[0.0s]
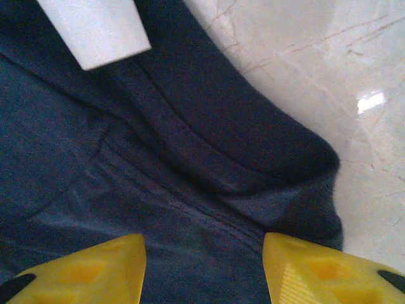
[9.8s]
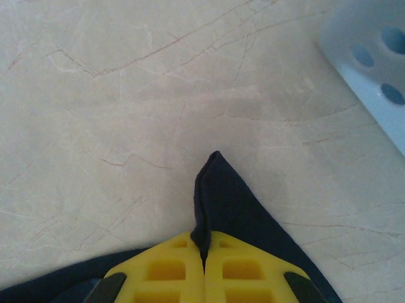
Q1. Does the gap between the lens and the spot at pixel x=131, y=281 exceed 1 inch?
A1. yes

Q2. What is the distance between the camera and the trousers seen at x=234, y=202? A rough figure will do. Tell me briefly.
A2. Estimated at 4 inches.

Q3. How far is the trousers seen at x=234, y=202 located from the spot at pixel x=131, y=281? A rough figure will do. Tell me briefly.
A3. Estimated: 2 inches.

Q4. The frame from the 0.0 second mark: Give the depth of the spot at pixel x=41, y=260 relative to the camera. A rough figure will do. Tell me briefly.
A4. Somewhere near 5 inches.

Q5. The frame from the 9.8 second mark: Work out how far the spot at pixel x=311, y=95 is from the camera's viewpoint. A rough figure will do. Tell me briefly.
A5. Close to 4 inches.

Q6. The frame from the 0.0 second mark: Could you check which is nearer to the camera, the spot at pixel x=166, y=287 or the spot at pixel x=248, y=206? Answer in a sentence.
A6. That's the spot at pixel x=248, y=206.

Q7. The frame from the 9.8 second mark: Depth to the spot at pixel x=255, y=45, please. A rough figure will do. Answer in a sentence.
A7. The depth is 4 inches.

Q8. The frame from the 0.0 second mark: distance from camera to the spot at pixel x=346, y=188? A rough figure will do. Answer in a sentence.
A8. I'd estimate 3 inches.

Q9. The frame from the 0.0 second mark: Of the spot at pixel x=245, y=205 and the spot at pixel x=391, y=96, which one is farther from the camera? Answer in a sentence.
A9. The spot at pixel x=245, y=205 is the farther one.

